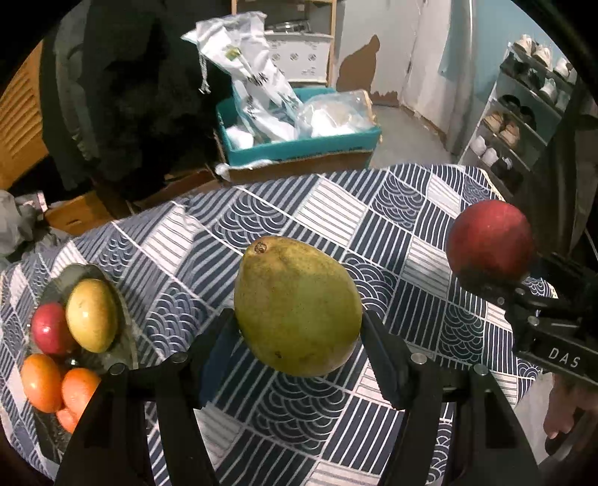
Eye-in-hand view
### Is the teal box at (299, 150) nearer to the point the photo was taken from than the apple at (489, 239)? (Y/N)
N

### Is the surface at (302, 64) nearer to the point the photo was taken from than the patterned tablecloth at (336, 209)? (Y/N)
N

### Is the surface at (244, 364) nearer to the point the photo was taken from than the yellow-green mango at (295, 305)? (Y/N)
N

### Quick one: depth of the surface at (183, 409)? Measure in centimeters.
About 4.8 cm

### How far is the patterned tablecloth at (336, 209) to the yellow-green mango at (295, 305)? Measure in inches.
About 8.6 in

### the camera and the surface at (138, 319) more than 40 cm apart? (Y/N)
N

